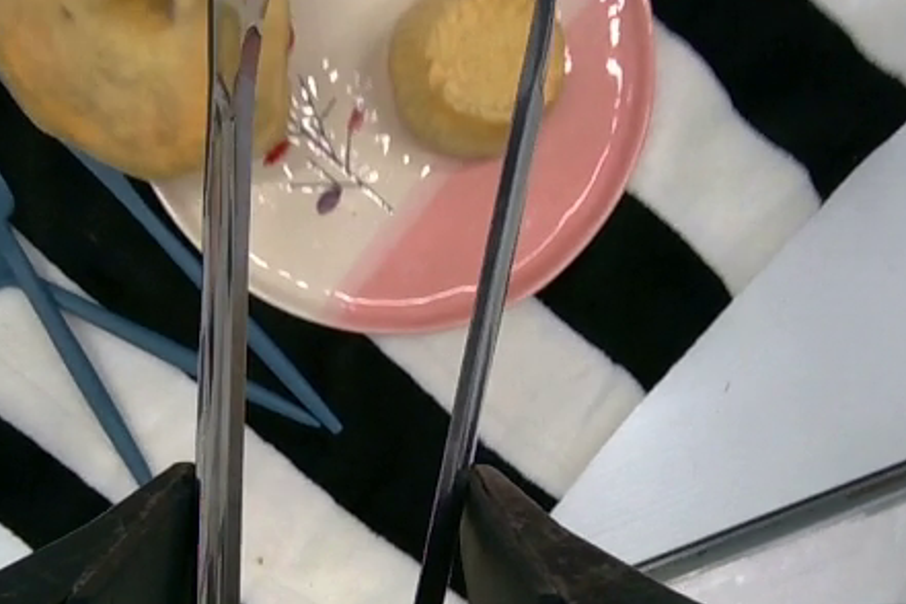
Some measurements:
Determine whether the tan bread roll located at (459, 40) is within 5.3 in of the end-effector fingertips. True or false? false
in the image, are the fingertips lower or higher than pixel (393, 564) higher
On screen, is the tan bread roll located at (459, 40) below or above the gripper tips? above
